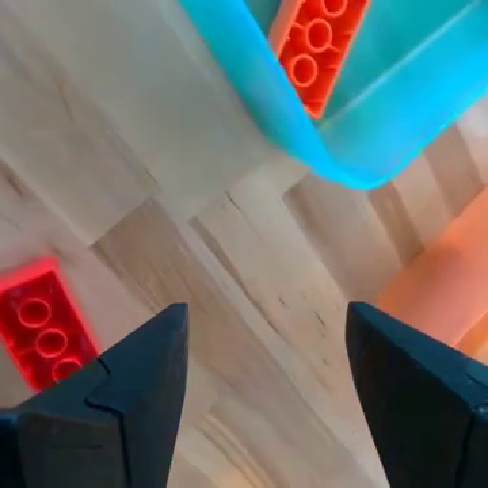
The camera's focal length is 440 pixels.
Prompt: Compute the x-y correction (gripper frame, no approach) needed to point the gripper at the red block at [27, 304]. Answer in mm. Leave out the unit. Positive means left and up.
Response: 95, -31

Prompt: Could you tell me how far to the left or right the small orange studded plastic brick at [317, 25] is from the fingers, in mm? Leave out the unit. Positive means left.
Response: -26

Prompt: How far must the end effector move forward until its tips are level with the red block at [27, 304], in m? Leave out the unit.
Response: 0.065

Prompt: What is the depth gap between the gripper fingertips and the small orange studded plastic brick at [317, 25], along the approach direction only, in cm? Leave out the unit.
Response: 11.3

